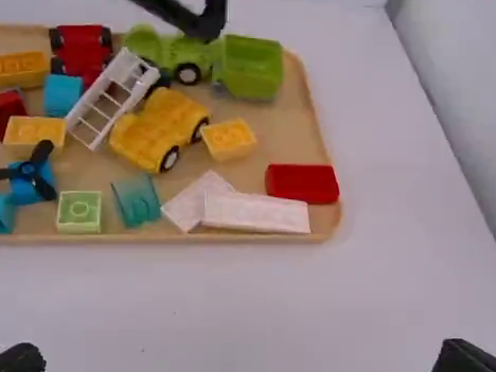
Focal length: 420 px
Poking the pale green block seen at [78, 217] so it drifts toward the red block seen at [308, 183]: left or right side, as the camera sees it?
left
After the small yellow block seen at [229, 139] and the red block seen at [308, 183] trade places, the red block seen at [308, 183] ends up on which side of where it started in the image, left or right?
left
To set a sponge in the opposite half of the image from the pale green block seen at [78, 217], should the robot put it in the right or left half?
right
